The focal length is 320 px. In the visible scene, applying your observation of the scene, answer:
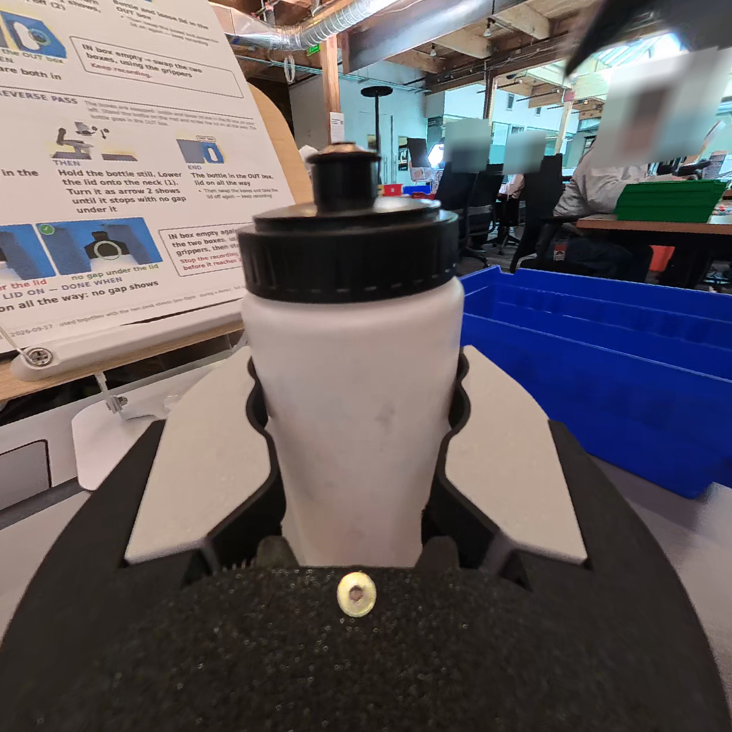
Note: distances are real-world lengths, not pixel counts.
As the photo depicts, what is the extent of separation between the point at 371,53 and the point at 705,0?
603.7 centimetres

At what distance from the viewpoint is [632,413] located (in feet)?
0.784

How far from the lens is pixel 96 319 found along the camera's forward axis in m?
0.215

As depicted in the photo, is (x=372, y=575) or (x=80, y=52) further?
(x=80, y=52)

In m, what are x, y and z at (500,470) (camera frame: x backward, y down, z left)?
(-0.073, 0.024, -0.031)

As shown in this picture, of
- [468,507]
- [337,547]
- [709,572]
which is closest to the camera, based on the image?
[468,507]

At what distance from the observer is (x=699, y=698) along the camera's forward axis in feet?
0.138

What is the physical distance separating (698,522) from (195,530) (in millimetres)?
317

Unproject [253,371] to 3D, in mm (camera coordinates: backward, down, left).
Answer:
(-108, 2, 38)

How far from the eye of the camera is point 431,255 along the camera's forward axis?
0.078m

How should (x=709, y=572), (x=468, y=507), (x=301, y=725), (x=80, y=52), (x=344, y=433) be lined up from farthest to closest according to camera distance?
(x=80, y=52) → (x=709, y=572) → (x=344, y=433) → (x=468, y=507) → (x=301, y=725)

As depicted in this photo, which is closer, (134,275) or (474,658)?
(474,658)

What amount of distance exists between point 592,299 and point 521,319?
89 mm

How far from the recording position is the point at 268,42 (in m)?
4.388

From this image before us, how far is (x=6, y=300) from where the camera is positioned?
0.630ft

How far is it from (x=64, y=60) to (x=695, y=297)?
1.937ft

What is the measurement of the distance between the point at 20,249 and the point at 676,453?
462 mm

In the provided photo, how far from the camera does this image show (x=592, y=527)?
0.062 meters

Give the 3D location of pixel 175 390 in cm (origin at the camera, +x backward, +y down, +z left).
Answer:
(-38.5, 3.1, 23.1)

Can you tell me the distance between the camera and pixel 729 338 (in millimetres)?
328

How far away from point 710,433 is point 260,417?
28.1 cm

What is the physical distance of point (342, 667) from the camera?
0.041m

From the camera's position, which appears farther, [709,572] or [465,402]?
[709,572]
